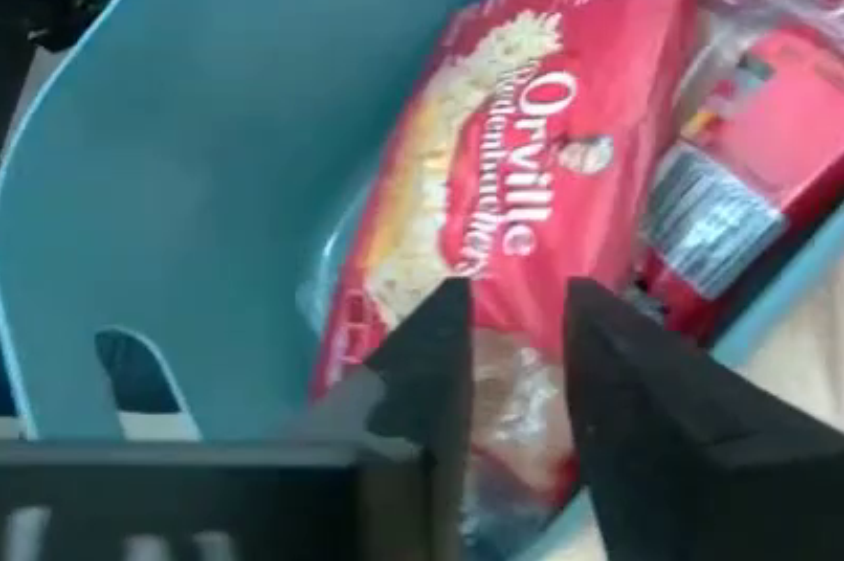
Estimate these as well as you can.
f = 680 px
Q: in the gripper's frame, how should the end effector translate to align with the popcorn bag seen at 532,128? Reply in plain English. About 0.010m right and 0.010m up.
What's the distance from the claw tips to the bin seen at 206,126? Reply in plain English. I estimate 0.160m.
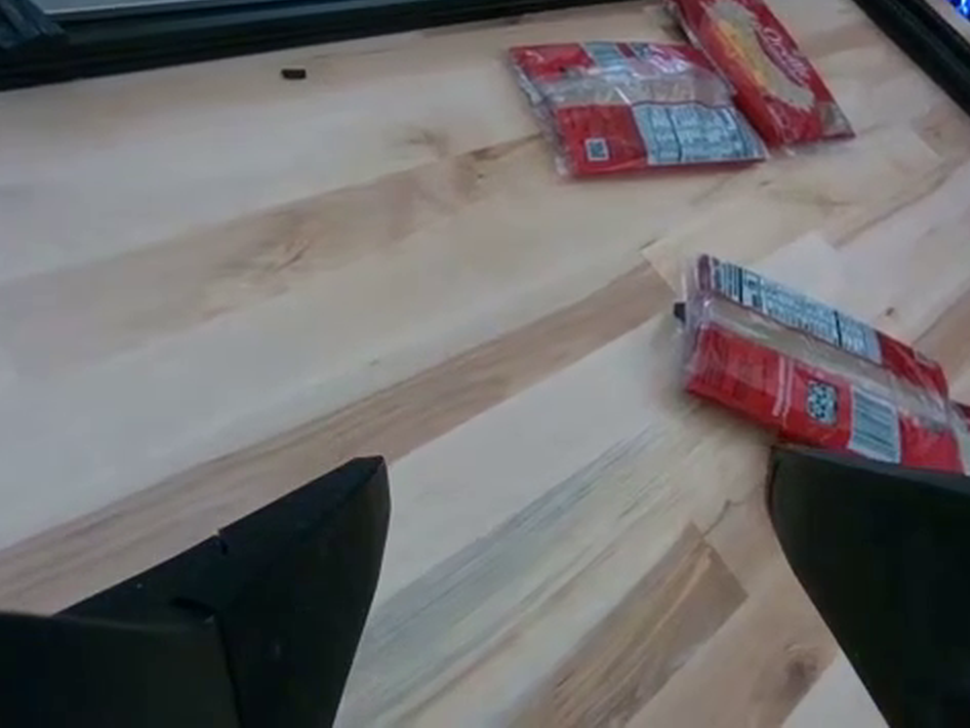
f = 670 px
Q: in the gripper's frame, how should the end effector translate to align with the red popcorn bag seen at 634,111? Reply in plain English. About 0.061m right and 0.063m up.
